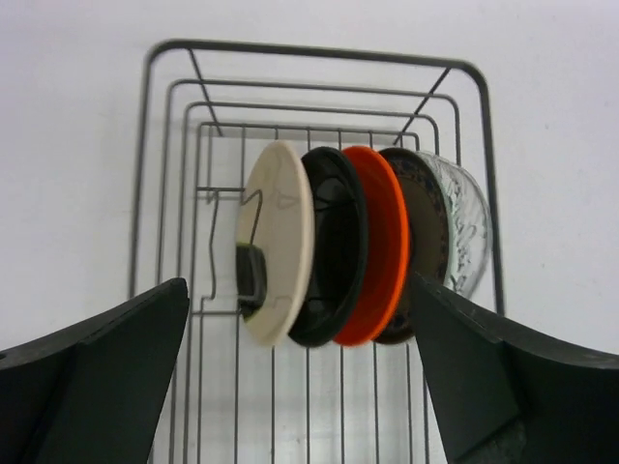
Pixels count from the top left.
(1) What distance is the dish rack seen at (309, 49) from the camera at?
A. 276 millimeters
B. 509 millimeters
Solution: A. 276 millimeters
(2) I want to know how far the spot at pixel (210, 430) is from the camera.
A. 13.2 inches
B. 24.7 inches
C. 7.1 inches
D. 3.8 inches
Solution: A. 13.2 inches
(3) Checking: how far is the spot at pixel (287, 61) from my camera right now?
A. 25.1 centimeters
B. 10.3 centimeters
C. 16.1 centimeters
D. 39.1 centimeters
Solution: D. 39.1 centimeters
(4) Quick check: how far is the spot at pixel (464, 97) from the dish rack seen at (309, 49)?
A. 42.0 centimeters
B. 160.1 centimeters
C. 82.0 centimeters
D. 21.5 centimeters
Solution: D. 21.5 centimeters
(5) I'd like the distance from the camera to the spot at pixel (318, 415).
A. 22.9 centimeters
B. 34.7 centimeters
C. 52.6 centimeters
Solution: B. 34.7 centimeters
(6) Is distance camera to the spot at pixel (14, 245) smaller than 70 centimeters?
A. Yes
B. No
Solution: A. Yes
